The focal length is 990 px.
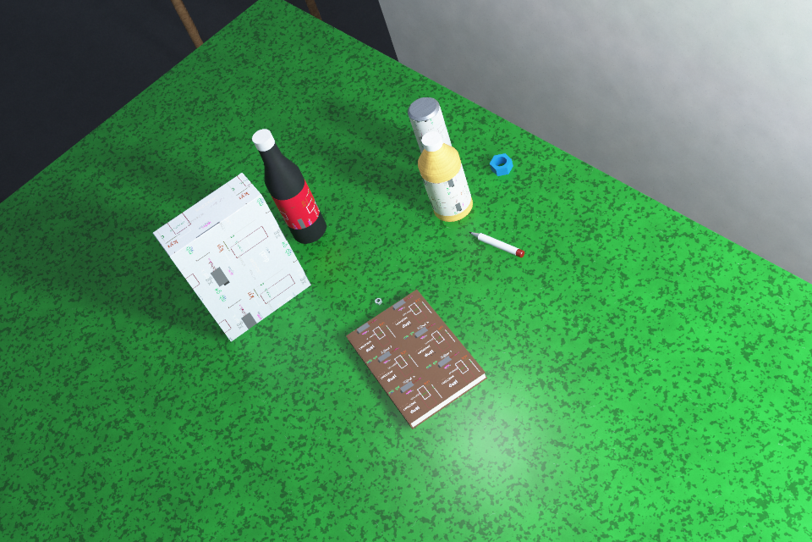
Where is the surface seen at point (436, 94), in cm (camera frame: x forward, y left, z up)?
(179.9, -5.6, 32.1)

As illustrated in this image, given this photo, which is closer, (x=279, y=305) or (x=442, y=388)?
(x=442, y=388)

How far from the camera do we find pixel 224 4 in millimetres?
3593

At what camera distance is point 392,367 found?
145.5 cm

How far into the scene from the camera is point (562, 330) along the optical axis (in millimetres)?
1441

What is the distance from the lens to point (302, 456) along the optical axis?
56.05 inches

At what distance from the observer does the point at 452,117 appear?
1755 millimetres

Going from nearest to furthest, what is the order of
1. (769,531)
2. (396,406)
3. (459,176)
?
(769,531), (396,406), (459,176)

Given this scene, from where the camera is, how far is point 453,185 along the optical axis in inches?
60.97

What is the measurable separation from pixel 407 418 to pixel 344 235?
0.39 meters

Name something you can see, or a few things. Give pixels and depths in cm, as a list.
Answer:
- bottle (289, 190): 155.9 cm

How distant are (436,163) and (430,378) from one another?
333 millimetres

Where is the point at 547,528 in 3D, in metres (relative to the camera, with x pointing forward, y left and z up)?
(1.272, -0.183, -0.332)

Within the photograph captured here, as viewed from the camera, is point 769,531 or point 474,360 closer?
point 769,531

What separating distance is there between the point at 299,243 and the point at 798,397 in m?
0.82

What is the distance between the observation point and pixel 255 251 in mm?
1489

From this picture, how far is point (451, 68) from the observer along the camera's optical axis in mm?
2327

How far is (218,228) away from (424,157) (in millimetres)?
336
